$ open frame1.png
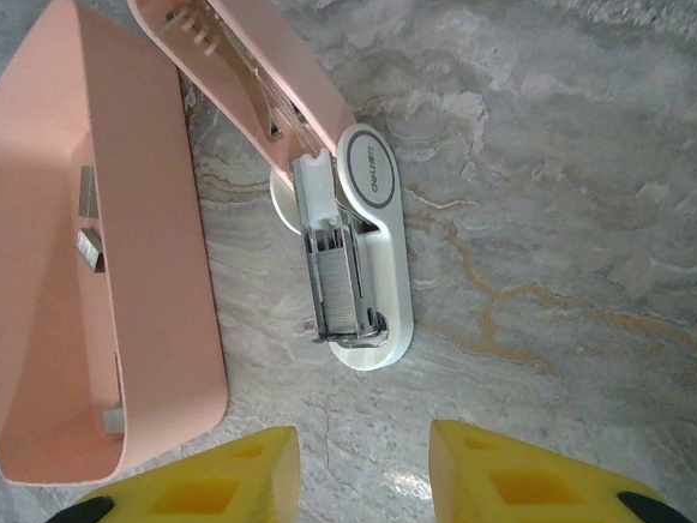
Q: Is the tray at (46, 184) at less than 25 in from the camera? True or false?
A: True
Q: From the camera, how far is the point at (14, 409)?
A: Approximately 8.9 in
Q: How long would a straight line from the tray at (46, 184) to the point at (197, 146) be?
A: Approximately 4.9 in
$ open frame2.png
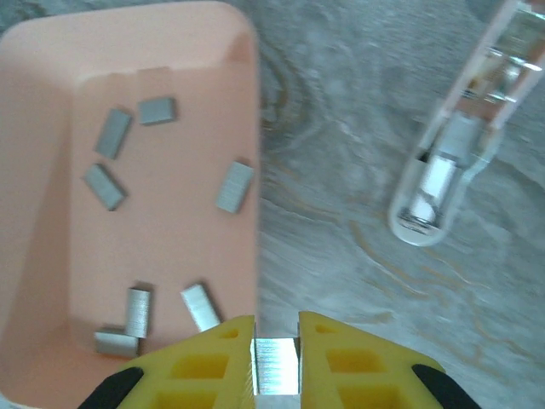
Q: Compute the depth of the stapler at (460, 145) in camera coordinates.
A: Approximately 5.6 in
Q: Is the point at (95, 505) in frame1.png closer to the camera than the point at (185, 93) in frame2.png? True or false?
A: True
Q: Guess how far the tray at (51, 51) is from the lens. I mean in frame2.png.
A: Approximately 6.8 in
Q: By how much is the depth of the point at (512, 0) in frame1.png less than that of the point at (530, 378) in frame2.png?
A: 1.5 in
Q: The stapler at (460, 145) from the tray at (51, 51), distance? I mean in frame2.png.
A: Approximately 8.1 in
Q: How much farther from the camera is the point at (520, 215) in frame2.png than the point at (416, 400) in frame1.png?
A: 1.0 in
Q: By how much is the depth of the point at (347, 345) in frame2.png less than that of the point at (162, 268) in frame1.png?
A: 3.8 in
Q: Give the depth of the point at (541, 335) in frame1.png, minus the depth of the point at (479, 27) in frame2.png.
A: -2.0 in
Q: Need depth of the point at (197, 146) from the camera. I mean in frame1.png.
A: Approximately 7.8 in
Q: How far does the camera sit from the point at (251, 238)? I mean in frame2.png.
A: Approximately 6.9 in
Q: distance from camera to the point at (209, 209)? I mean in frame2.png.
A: Approximately 7.1 in
